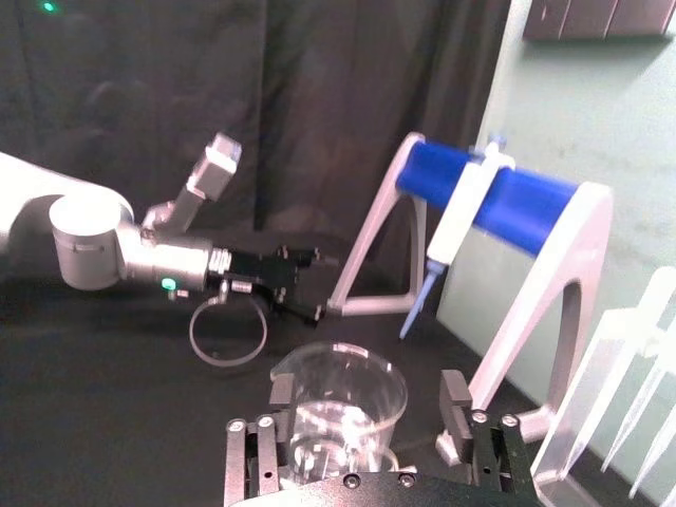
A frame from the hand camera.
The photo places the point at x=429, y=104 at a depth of 89.2 cm.
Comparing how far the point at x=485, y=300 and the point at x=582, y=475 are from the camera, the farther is the point at x=485, y=300.
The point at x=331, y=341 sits 56.7 cm from the camera.
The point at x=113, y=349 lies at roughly 46.9 cm from the camera.
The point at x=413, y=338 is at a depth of 61.4 cm.
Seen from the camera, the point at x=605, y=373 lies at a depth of 33.4 cm.
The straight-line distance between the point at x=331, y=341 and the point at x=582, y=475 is 31.4 cm.
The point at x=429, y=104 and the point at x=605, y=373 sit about 69.8 cm from each other.
